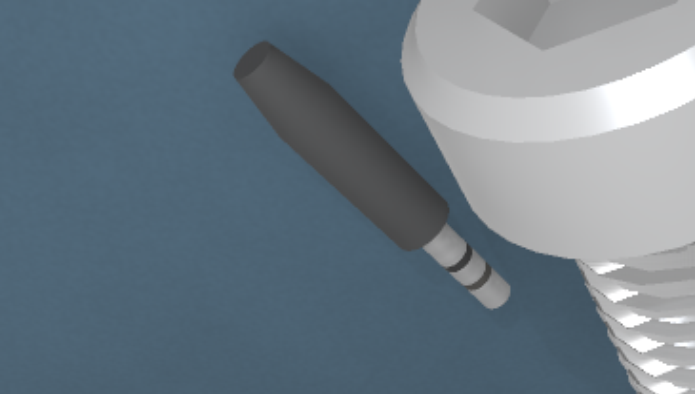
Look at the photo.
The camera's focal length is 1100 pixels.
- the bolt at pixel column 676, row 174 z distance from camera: 6.9 cm
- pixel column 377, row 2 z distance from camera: 9.8 cm
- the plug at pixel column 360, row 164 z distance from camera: 10.2 cm
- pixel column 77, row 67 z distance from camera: 10.3 cm
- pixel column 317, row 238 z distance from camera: 11.7 cm
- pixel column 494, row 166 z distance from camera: 7.4 cm
